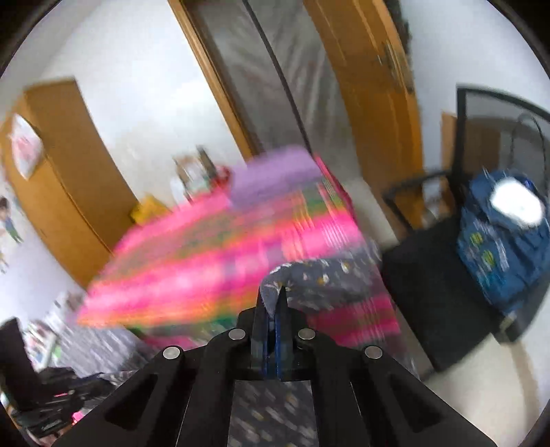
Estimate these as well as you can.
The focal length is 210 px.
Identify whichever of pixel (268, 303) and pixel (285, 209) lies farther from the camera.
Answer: Pixel (285, 209), it's more distant.
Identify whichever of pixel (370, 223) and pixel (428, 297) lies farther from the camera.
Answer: Pixel (370, 223), it's more distant.
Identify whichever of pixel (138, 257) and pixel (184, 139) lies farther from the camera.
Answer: Pixel (184, 139), it's more distant.
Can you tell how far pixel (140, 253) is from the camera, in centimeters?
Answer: Pixel (140, 253) sits about 50.8 cm away.
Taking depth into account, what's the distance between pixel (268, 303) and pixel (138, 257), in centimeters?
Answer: Approximately 54.5 cm.
